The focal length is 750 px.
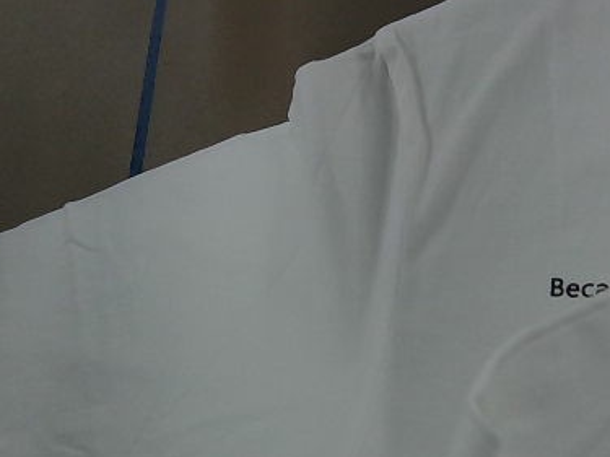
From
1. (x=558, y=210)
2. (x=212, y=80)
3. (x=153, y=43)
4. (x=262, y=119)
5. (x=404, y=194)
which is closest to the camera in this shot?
(x=558, y=210)

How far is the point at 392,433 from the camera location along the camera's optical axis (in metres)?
0.352

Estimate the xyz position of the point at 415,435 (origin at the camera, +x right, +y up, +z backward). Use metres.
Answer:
(0.051, -0.096, -0.346)

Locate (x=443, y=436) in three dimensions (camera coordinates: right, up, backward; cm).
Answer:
(6.3, -9.5, -33.9)

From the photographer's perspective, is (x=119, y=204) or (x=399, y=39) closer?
(x=399, y=39)

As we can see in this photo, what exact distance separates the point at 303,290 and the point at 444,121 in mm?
115

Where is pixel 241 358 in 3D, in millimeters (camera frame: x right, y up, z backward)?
(-34, -70, -408)

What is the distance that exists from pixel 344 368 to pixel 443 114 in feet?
0.455

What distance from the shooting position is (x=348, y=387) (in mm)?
371

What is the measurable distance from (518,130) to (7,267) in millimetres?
352

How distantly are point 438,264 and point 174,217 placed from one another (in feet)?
0.569

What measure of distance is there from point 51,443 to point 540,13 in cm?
36.9

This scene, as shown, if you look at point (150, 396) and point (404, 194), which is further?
point (150, 396)

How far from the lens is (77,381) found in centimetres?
46.4

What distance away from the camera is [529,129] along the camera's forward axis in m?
0.357

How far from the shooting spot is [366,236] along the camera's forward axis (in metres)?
0.387

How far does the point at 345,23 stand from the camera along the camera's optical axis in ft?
1.421

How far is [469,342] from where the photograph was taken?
0.345 meters

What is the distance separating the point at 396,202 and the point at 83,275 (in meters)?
0.215

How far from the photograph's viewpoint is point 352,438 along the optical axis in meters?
0.362

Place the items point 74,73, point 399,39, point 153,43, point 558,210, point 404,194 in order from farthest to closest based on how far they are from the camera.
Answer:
point 74,73
point 153,43
point 399,39
point 404,194
point 558,210

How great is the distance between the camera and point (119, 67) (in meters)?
0.520

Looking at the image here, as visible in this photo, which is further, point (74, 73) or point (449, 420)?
point (74, 73)
